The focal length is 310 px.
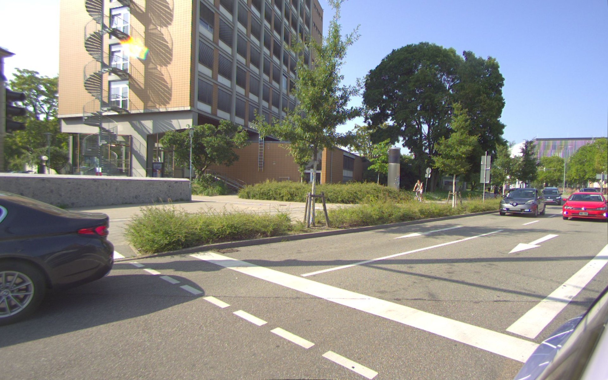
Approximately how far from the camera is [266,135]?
33.5 feet

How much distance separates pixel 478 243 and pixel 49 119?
235ft

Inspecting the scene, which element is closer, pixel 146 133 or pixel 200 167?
pixel 200 167

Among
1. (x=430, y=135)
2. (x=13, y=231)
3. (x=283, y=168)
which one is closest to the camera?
(x=13, y=231)

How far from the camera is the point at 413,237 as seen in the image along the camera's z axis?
9.50 meters

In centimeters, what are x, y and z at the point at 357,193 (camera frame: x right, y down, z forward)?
(408, 45, 2247)

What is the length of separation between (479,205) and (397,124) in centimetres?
2683

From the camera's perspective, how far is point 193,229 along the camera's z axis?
8.08 m

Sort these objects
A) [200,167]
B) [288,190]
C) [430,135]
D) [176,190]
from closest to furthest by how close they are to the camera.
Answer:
1. [176,190]
2. [288,190]
3. [200,167]
4. [430,135]

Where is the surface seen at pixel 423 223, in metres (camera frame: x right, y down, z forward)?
(5.17, 1.48, 13.15)

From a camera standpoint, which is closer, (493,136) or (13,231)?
(13,231)

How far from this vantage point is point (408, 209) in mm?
13562

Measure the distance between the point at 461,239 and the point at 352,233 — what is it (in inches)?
125

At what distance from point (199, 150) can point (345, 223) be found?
19.8 m

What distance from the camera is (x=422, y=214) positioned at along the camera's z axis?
14.4 metres

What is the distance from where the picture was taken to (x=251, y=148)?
31813 millimetres

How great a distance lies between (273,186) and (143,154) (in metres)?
15.9

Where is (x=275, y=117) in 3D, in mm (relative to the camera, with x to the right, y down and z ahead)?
(-770, -2129, 10107)

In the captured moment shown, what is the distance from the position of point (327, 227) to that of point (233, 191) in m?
19.8

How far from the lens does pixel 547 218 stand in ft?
52.1

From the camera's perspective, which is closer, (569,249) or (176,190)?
(569,249)

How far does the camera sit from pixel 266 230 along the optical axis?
9.04m

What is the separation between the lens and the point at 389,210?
42.2 ft
